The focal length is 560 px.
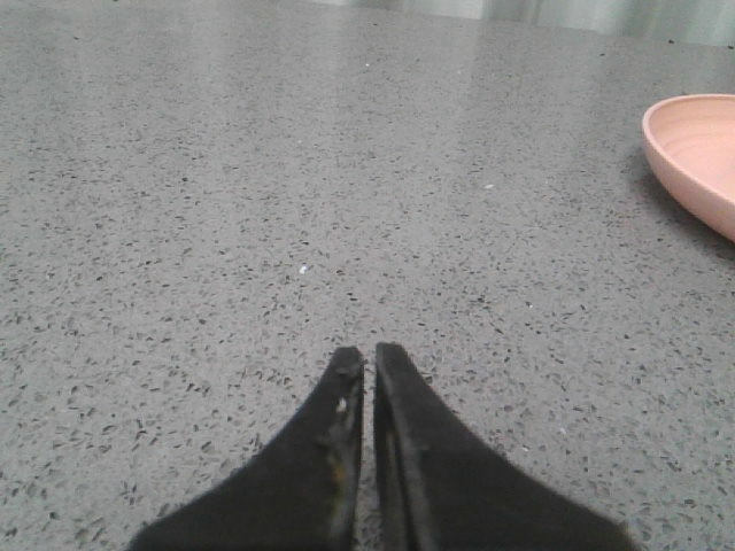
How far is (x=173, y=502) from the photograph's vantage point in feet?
0.461

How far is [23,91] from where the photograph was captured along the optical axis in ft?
1.137

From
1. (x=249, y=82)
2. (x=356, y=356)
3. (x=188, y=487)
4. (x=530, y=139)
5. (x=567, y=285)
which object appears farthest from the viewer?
(x=249, y=82)

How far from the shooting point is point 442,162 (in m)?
0.315

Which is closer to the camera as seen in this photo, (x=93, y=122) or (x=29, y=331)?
(x=29, y=331)

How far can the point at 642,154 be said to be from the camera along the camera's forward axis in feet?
1.135

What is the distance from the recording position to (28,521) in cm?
13.4

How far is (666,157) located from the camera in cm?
26.5

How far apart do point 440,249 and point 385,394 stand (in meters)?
0.152

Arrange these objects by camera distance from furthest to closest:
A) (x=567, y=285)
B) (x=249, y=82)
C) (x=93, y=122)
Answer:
1. (x=249, y=82)
2. (x=93, y=122)
3. (x=567, y=285)

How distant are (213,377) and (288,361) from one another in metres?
0.024

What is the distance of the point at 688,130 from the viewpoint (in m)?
0.343

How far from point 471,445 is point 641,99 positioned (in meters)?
0.433

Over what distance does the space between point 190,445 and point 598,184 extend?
24.7 cm

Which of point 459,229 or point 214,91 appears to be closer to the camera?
point 459,229

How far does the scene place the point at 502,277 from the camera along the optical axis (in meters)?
0.230

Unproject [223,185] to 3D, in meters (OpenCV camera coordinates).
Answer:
(-0.069, -0.032, 0.271)

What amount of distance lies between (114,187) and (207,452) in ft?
0.508

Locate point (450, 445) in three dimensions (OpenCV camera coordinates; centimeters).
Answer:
(1.1, 2.6, 7.6)

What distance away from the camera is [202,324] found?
0.632 feet

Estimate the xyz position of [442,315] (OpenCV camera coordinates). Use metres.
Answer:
(0.027, 0.023, 0.207)

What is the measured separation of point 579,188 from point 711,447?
0.160 m

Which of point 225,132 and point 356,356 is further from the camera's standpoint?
point 225,132
